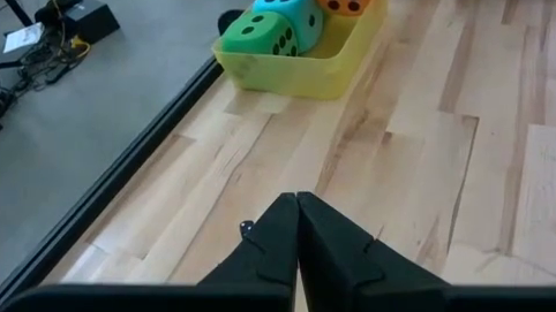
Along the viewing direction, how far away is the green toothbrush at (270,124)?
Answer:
This image doesn't seem to have a green toothbrush in it.
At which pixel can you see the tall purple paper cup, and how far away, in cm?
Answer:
No tall purple paper cup in view, so I can't say.
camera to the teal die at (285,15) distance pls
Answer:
50.1 cm
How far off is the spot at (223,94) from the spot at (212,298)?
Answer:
51.7 cm
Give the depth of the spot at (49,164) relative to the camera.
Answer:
199.2 cm
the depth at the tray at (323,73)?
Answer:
44.7 cm
